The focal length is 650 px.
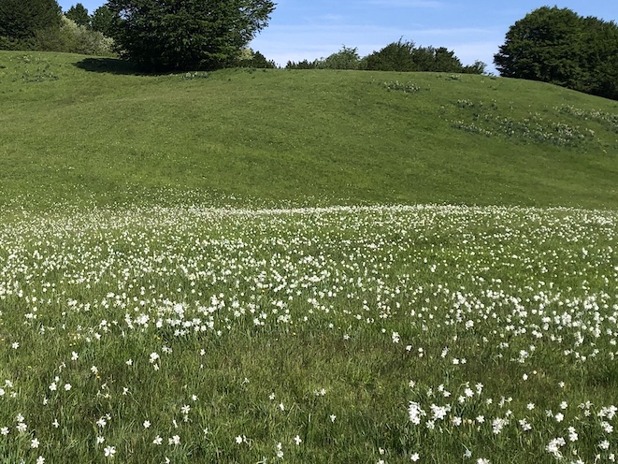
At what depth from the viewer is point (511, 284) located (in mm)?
15719

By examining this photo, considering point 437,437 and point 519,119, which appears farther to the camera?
point 519,119

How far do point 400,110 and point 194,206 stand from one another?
36.7m

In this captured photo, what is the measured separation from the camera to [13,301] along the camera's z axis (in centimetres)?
1082

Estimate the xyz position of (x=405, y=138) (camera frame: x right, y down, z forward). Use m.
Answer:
(8.39, -8.47, 61.42)

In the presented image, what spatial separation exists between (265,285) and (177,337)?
159 inches

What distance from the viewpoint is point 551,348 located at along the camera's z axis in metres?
10.4

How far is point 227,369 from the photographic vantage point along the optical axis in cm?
816

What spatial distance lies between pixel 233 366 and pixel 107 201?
31.7 meters

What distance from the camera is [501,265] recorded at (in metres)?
17.9

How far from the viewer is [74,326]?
374 inches

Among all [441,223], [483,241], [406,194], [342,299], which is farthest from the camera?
[406,194]

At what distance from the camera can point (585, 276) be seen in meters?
17.6

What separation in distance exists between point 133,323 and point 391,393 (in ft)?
13.3

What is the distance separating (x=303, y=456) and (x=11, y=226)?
23552 mm

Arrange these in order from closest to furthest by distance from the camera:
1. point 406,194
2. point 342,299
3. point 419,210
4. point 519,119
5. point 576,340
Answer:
point 576,340, point 342,299, point 419,210, point 406,194, point 519,119

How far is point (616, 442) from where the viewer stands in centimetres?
737

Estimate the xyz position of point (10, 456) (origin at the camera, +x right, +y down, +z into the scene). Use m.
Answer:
(-2.60, 1.97, 5.30)

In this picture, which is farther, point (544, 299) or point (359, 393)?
point (544, 299)

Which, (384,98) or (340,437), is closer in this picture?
(340,437)

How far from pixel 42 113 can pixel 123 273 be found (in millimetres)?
51897

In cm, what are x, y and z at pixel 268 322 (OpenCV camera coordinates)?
(-71, 150, 1077)

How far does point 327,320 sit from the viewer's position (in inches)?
437
